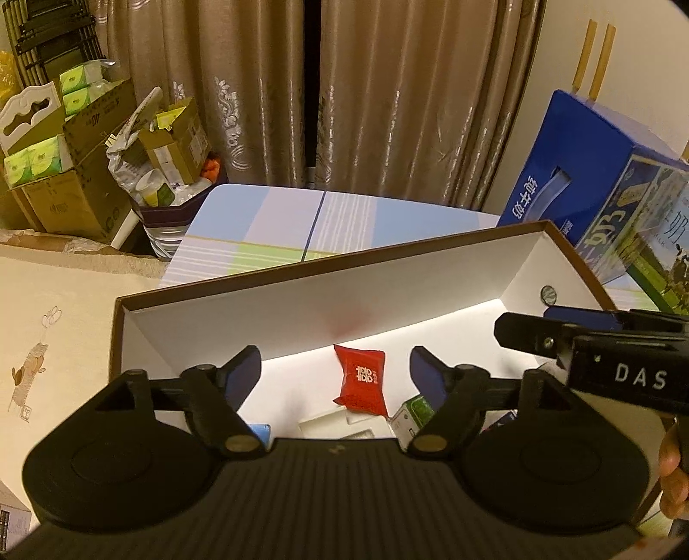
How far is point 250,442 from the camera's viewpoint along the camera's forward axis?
0.199 feet

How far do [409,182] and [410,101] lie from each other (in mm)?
394

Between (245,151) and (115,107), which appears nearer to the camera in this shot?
(115,107)

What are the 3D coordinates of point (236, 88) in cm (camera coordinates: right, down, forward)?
(-42.3, -77.6, 114.6)

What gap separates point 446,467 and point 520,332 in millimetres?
119

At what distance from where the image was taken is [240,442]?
0.199 feet

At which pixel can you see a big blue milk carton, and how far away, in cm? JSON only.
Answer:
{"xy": [603, 185], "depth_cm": 17.7}

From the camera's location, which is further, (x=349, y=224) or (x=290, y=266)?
(x=349, y=224)

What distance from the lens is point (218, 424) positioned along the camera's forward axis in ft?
0.219

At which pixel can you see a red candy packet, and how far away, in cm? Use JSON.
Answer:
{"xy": [360, 379], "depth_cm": 23.5}

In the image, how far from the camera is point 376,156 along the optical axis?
4.297ft

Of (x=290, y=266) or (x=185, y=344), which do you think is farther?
(x=185, y=344)

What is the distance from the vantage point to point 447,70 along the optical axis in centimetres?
98.6

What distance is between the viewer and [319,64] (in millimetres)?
1047

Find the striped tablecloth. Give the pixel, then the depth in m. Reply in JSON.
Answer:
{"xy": [318, 219], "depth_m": 0.392}

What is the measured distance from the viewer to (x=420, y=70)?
1011 mm

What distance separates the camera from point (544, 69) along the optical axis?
74.3 cm

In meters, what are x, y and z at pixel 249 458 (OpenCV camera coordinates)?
(-0.018, 0.038, 0.057)

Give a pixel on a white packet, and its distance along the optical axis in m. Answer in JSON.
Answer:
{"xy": [344, 424], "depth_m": 0.211}

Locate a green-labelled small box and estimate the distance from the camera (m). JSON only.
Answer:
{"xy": [415, 413], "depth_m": 0.191}

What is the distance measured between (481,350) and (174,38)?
57.03 inches

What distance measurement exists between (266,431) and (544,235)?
29.0 centimetres
